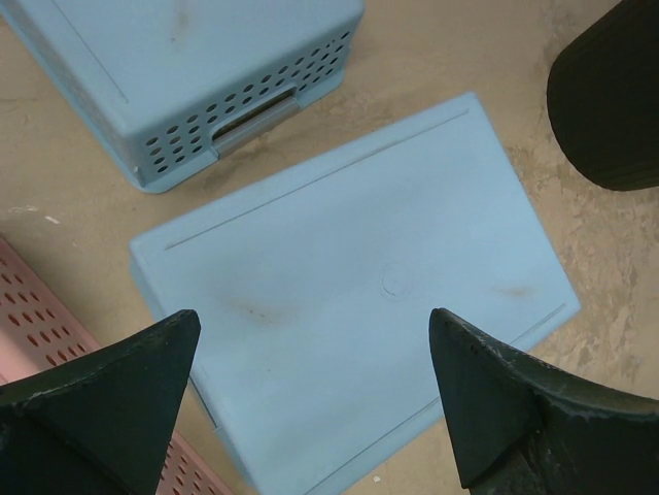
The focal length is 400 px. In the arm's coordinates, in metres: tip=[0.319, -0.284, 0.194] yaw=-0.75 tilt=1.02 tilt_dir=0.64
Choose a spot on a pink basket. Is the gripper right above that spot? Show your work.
Pink basket: pixel (42, 335)
Where the gripper would land: (274, 317)
Error right in the picture ≈ -0.131 m
Error up in the picture ≈ -0.011 m
Picture right, in the arm's axes = (cos(yaw), sin(yaw)) = (cos(-0.75), sin(-0.75)) = (0.732, -0.682)
Picture up, in the arm's axes = (-sin(yaw), cos(yaw)) = (0.682, 0.732)
Move = error right * picture right + error up * picture up = -0.131 * (0.732, -0.682) + (-0.011) * (0.682, 0.732) = (-0.103, 0.081) m
Goal = tip + move = (0.319, -0.284) + (-0.103, 0.081) = (0.216, -0.203) m
Distance to move = sqrt((-0.103)^2 + 0.081^2) = 0.131 m
Lined up (within 0.02 m)? 0.131 >= 0.02, so no
